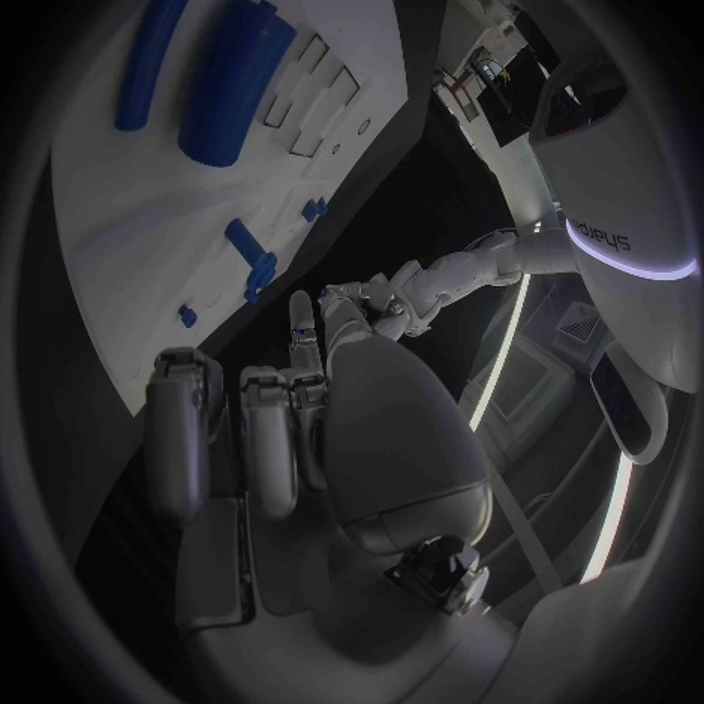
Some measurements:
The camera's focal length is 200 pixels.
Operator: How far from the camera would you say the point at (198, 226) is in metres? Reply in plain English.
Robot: Roughly 0.107 m from the viewpoint.
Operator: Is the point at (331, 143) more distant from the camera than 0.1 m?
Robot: Yes
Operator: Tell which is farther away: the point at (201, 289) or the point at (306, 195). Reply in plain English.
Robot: The point at (306, 195), I'd say.
